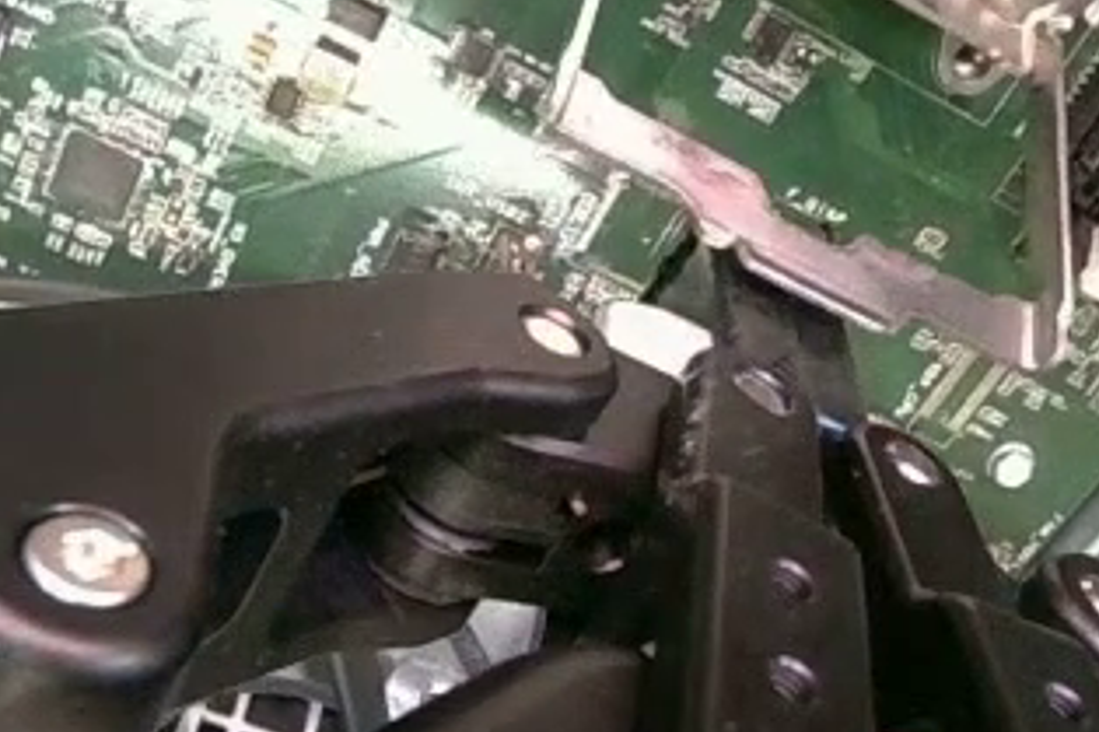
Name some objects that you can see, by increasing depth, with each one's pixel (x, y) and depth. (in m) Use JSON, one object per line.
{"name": "black chip", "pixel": [474, 54], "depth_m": 0.190}
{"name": "black chip", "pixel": [96, 180], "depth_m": 0.197}

